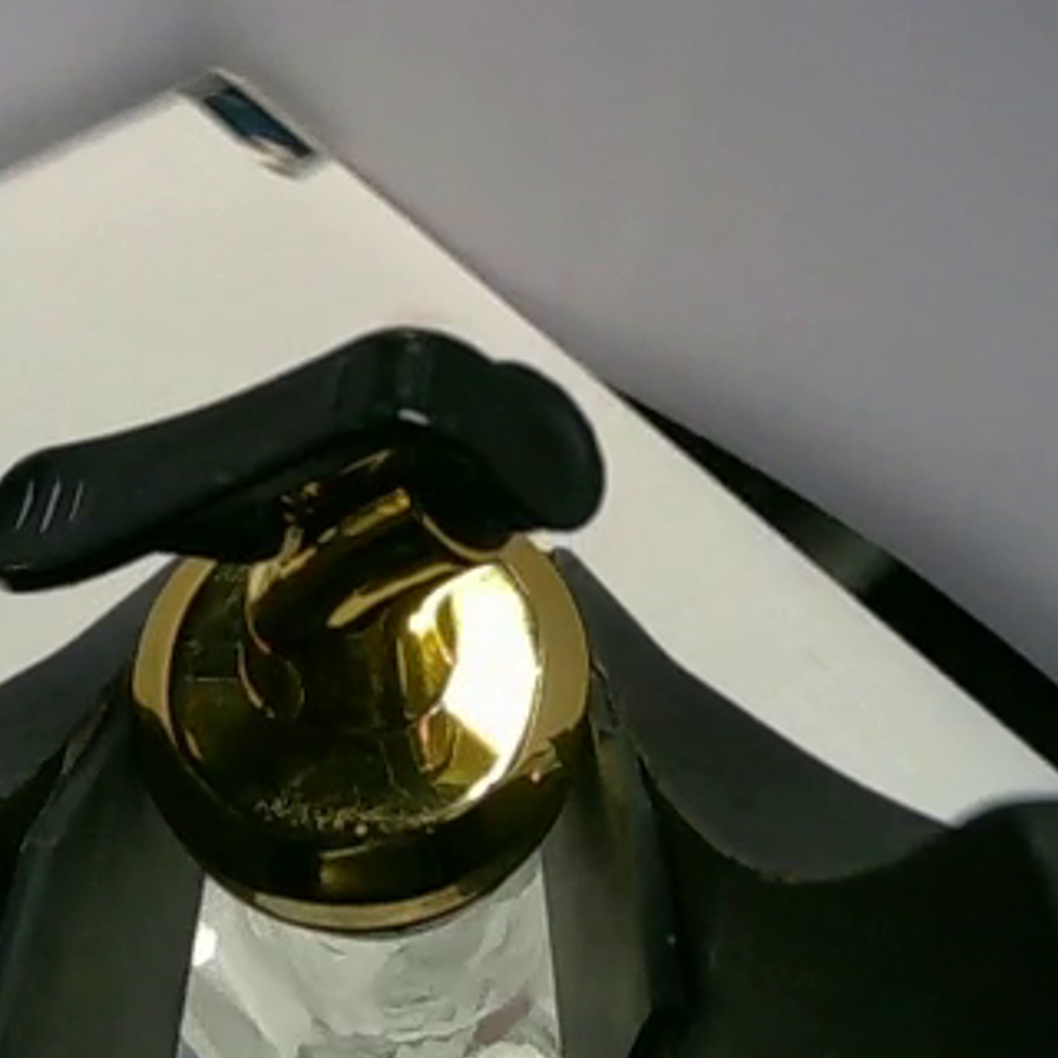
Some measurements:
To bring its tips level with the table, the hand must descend 17 inches.
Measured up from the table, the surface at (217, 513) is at 20 inches.
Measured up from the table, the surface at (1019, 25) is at 12 inches.
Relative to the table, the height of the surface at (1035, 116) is 10 inches.
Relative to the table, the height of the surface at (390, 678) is 19 inches.
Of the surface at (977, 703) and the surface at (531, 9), the surface at (531, 9) is higher.
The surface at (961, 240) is 8 inches above the table.
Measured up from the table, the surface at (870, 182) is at 8 inches.
